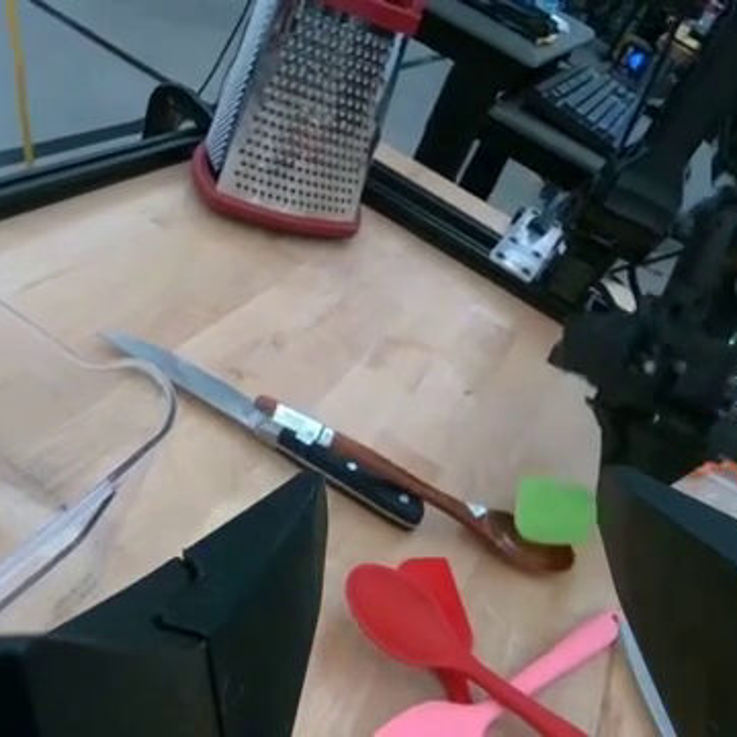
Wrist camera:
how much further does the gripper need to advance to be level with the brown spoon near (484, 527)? 0.255 m
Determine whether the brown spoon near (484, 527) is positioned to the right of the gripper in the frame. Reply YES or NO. YES
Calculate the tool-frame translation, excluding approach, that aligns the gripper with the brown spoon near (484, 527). right by 0.043 m; down by 0.171 m
